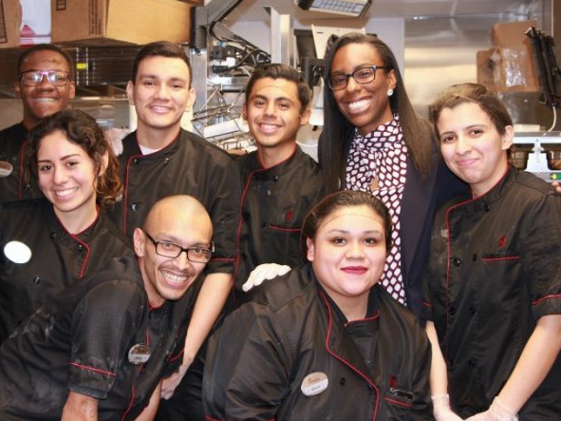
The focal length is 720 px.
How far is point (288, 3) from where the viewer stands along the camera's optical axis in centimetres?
600

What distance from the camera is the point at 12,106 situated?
13.9 feet

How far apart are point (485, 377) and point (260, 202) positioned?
962 mm

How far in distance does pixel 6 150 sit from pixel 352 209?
142 centimetres

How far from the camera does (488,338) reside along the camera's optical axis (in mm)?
2046

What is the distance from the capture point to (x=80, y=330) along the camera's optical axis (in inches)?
68.0

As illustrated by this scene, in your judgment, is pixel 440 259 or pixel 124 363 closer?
pixel 124 363

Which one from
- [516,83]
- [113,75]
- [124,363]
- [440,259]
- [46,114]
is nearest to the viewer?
[124,363]

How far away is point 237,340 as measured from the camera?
1.88 metres

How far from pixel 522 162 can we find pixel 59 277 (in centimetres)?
232

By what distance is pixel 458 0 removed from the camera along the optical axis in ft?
19.4

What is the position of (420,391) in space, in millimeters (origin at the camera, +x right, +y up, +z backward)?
(393, -505, -2022)

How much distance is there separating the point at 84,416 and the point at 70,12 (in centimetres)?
204

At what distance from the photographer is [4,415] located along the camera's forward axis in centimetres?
181

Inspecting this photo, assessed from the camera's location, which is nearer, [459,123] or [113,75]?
[459,123]

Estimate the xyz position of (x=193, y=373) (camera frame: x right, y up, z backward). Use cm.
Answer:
(-28, -52, -229)

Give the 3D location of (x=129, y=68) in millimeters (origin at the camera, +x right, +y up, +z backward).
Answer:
(-713, 668, -3382)

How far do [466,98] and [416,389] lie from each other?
2.82ft

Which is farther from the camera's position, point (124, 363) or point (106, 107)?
point (106, 107)

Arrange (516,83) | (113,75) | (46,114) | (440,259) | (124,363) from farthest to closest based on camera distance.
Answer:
1. (516,83)
2. (113,75)
3. (46,114)
4. (440,259)
5. (124,363)

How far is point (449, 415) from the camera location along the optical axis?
6.81 ft

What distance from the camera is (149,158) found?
2.40m

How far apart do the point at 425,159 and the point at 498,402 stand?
80 cm
